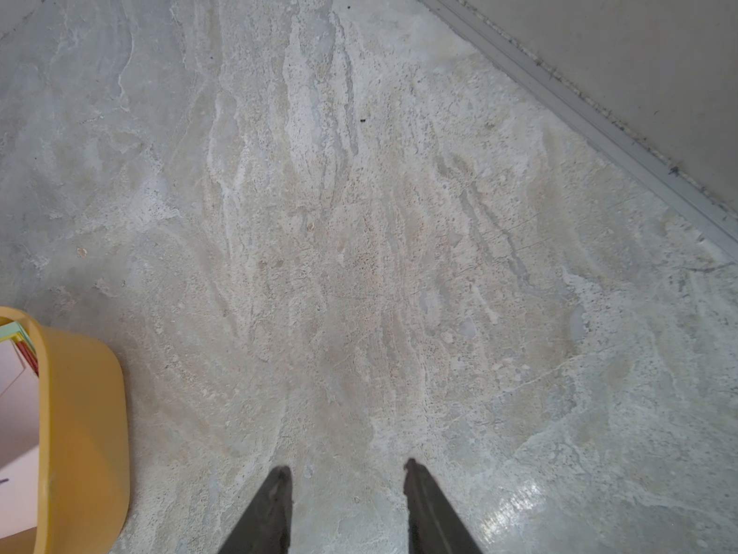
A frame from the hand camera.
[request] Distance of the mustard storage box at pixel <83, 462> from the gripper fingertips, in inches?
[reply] 7.0 in
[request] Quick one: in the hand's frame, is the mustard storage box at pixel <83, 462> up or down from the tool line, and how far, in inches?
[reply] down by 2.8 in
